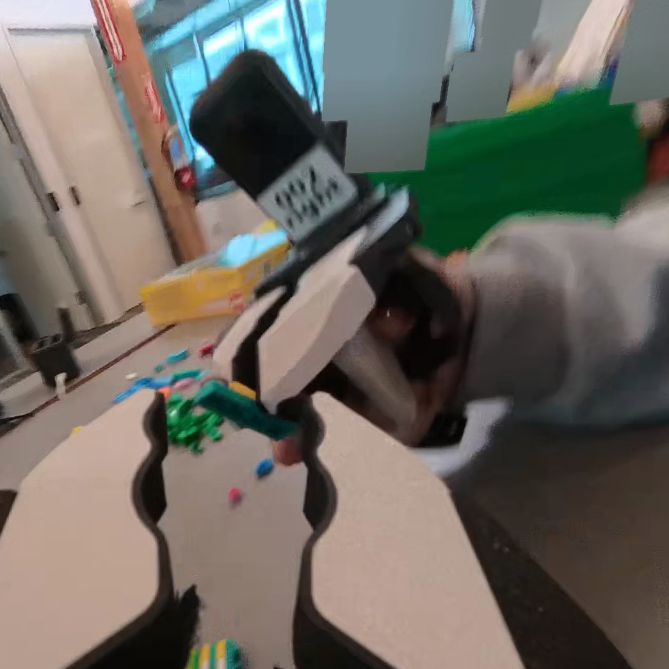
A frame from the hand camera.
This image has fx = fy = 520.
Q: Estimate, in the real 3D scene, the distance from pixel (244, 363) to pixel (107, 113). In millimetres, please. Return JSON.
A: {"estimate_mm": 5712}
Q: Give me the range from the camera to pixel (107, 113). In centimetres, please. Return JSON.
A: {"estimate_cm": 502.8}
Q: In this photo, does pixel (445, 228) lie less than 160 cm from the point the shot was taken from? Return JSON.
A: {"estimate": true}
